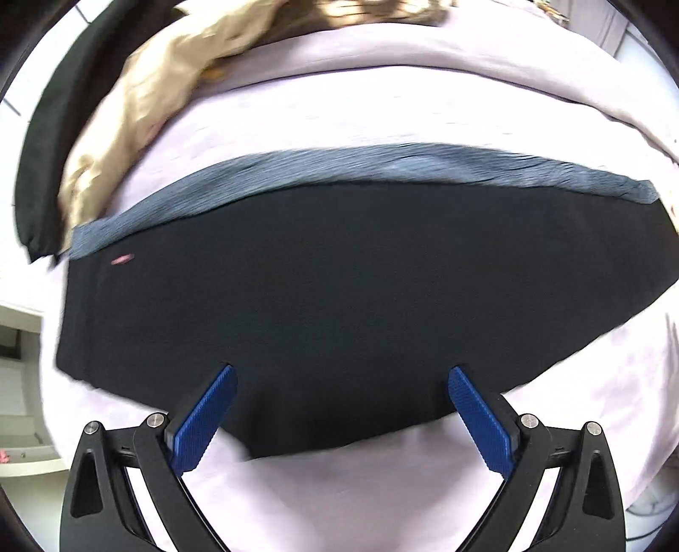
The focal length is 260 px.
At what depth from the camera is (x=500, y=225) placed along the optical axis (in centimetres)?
13.6

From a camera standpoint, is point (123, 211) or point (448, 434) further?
point (123, 211)

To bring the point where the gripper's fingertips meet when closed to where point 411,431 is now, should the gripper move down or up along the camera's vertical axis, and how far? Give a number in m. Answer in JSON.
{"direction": "down", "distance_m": 0.040}

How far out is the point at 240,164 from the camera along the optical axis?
0.171 metres

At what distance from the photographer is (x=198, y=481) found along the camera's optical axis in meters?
0.125

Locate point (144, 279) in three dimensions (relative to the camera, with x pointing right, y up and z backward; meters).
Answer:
(-0.153, 0.005, -0.163)

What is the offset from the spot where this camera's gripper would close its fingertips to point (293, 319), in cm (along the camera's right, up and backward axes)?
(-2.5, 1.7, -1.0)

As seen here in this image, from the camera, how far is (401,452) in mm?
115

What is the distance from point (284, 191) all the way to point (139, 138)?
197 millimetres

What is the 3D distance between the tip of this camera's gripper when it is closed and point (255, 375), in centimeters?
5.0

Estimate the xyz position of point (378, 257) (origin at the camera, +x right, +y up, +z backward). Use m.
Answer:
(0.021, 0.015, -0.140)

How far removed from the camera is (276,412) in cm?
12.8

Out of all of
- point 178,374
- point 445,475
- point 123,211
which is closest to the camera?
point 445,475

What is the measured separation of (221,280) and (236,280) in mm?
12

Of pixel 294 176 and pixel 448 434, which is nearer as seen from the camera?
pixel 448 434

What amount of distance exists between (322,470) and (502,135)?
0.928 ft

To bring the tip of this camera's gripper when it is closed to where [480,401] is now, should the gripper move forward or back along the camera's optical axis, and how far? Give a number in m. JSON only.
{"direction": "back", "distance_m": 0.053}

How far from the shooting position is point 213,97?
20.3cm

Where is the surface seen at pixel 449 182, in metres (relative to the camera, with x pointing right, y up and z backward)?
(0.071, 0.067, -0.149)

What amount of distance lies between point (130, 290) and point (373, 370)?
0.198 metres

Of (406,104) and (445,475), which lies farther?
(406,104)

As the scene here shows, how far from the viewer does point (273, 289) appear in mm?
147

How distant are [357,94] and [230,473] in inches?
12.20

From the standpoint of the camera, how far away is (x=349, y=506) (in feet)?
0.362

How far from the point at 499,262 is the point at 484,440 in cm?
10.0

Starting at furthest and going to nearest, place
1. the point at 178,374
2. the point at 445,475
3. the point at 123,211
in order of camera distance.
the point at 123,211 → the point at 178,374 → the point at 445,475

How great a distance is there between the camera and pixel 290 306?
0.142 meters
